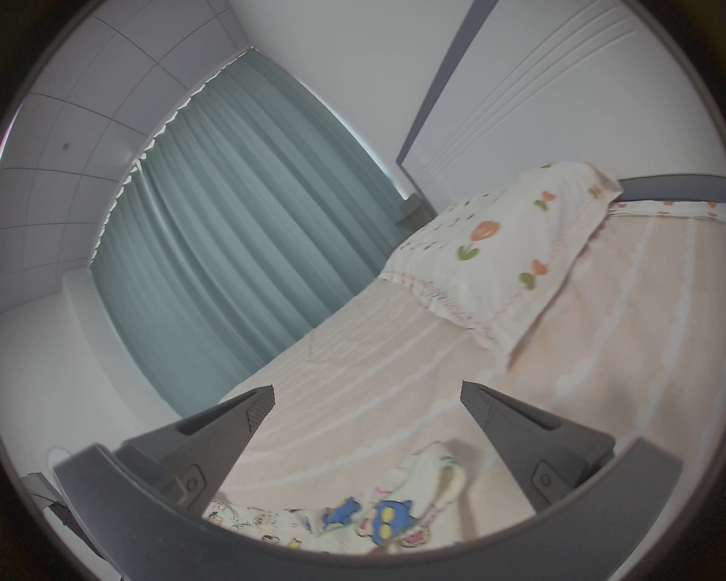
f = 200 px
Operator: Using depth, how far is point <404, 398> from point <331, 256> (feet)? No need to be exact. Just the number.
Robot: 4
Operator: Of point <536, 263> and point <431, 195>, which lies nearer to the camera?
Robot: point <536, 263>
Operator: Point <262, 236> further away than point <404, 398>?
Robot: yes
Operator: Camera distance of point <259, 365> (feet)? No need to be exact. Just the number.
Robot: 5
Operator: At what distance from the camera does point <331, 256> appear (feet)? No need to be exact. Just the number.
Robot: 4
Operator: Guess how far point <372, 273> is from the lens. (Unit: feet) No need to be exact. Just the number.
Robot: 4
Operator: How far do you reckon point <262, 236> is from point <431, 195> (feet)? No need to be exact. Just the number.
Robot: 4
